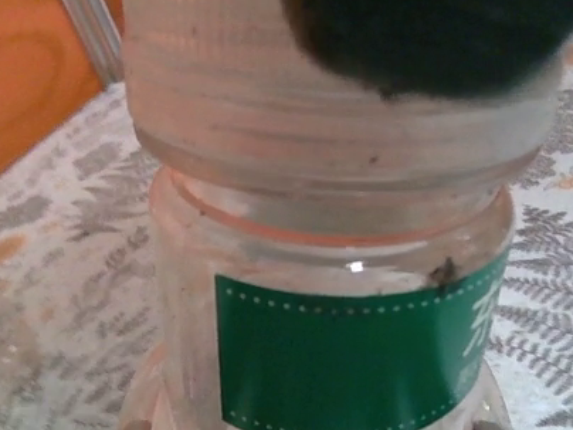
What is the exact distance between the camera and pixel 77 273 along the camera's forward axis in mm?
381

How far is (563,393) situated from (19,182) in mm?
522

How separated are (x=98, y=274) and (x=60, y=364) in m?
0.079

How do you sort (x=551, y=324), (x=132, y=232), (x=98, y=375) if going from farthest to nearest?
(x=132, y=232) > (x=98, y=375) > (x=551, y=324)

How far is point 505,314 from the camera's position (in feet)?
0.800

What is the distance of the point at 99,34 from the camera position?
2.499 feet

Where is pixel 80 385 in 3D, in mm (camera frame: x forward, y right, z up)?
(287, -109, -90)

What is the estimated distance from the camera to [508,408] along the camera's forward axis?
20.6 cm

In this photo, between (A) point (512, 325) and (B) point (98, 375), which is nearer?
(A) point (512, 325)

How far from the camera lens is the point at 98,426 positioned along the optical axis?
259mm

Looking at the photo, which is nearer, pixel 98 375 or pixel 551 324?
pixel 551 324

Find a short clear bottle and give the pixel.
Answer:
(329, 388)

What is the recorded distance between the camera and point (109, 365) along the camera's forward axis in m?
0.293

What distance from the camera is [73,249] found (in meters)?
0.411

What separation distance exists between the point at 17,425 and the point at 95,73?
24.08 inches

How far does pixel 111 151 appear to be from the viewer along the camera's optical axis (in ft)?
1.816

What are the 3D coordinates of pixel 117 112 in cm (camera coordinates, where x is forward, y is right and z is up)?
(64.5, -19.2, 11.5)

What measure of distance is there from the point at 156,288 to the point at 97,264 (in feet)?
0.230
